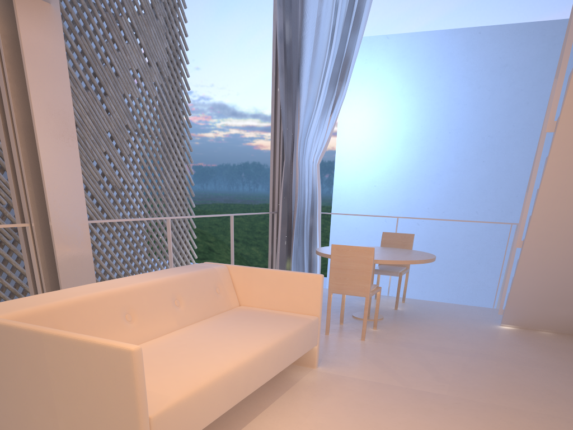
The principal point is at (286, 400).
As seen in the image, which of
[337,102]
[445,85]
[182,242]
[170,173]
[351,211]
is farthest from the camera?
[351,211]

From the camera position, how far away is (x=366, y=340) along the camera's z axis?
6.94 ft

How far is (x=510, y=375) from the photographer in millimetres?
1764

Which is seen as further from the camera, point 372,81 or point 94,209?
point 372,81

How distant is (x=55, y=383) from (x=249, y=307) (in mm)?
945

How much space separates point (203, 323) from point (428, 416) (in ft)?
2.51

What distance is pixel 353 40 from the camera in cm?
252

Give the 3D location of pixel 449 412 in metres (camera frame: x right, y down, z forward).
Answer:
(0.51, 0.04, 1.44)

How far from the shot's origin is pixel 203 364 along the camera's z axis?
3.73 feet

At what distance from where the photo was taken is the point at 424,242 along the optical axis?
334 inches

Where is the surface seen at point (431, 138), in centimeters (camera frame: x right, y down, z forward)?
(247, -447, 785)

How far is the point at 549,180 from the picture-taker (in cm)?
150

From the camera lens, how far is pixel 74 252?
1539mm

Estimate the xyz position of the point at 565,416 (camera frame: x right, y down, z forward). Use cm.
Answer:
(87, 5, 144)

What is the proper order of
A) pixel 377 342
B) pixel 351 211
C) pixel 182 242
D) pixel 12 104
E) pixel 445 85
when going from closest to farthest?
pixel 12 104 < pixel 377 342 < pixel 182 242 < pixel 445 85 < pixel 351 211

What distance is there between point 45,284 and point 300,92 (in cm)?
208

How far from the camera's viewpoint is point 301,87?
2741 millimetres

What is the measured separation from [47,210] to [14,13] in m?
0.52

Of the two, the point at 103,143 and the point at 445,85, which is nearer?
the point at 103,143

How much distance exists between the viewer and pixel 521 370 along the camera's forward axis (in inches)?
71.4

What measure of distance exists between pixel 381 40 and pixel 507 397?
855 cm

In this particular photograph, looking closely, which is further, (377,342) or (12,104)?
(377,342)

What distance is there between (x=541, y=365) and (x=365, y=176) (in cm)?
773
